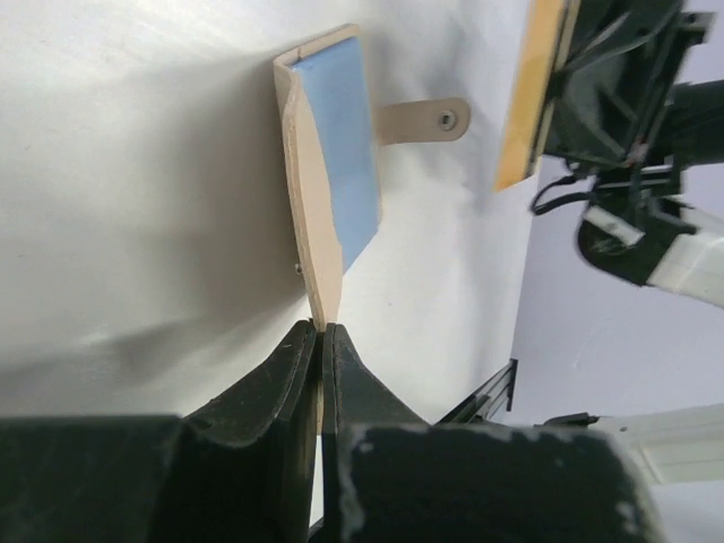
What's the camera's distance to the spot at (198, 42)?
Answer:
Approx. 0.151m
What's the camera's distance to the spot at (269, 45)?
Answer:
Approx. 0.181m
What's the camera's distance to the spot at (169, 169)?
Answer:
Approx. 0.148m
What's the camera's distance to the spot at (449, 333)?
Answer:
Approx. 0.465m
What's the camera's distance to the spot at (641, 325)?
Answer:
Approx. 0.767m
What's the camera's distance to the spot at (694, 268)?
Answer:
Approx. 0.372m
